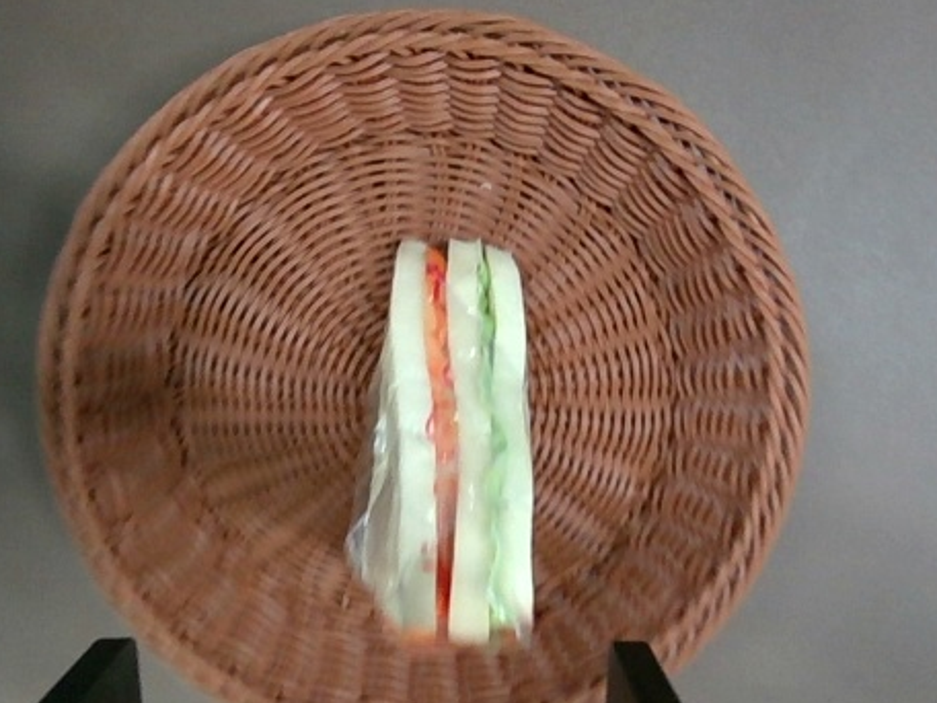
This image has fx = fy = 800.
To bring the tool in line with the brown wicker basket at pixel x=212, y=334, nudge it left.
To bring the tool in line with the sandwich at pixel x=440, y=541, nudge it right.
The brown wicker basket at pixel x=212, y=334 sits 13.4 in from the camera.
The approach depth from the fingertips to the sandwich at pixel x=440, y=541 is about 3.6 in.
